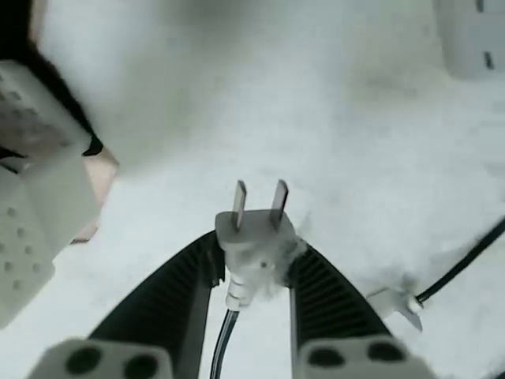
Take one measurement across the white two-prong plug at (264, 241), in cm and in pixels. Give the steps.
Real span: about 2.7 cm
Endpoints: (222, 248), (298, 237)
Span in pixels = sqrt((298 - 222)^2 + (248 - 237)^2) = 77 px
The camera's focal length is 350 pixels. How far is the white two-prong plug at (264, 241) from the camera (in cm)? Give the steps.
Distance from the camera = focal length * real span / span in pixels = 350 * 2.7 / 77 = 12.3 cm
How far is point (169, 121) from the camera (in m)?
0.191
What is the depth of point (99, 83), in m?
0.183
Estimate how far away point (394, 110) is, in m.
0.180
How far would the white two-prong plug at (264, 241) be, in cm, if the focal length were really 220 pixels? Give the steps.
Distance from the camera = focal length * real span / span in pixels = 220 * 2.7 / 77 = 7.7 cm
